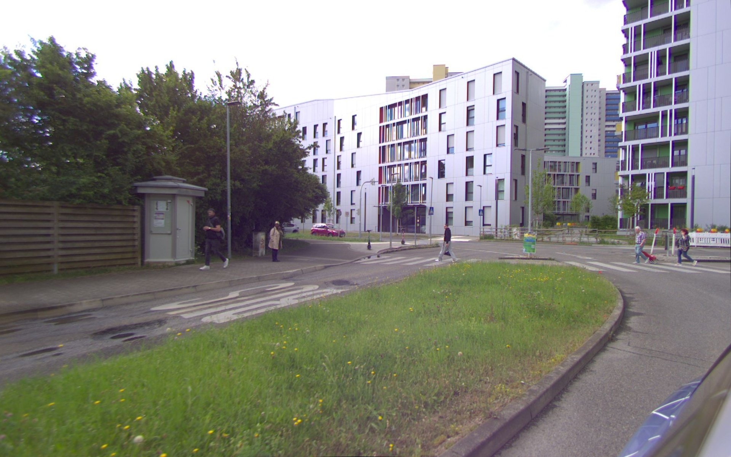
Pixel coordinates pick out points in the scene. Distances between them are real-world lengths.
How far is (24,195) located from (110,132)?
9.05ft

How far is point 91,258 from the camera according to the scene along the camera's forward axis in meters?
10.3

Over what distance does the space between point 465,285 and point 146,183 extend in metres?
9.53

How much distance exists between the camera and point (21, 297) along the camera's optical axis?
6.88 metres

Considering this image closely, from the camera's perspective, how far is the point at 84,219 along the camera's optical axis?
10.2 metres

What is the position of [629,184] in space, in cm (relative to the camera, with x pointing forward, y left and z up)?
(3792, -2696, 383)

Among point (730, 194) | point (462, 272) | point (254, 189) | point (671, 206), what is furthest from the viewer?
point (671, 206)

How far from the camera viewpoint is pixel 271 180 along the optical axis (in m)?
18.6

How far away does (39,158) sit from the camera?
41.2 ft

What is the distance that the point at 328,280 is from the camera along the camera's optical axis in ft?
33.8

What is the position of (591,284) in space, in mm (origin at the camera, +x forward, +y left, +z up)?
(8364, -5109, -1287)

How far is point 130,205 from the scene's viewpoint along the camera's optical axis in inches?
442

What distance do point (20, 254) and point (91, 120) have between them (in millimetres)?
4326

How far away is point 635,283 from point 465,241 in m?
22.3

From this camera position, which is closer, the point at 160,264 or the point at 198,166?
the point at 160,264

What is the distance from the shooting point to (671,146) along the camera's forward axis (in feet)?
120

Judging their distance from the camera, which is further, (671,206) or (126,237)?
(671,206)

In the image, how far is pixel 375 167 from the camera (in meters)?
54.5

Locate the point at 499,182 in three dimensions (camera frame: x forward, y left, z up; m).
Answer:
(41.26, -15.20, 4.33)

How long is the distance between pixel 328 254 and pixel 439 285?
1241 centimetres

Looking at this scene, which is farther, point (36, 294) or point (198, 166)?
point (198, 166)

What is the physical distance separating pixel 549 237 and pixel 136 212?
33309 mm

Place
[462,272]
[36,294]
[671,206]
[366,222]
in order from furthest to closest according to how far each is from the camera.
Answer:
[366,222] → [671,206] → [462,272] → [36,294]
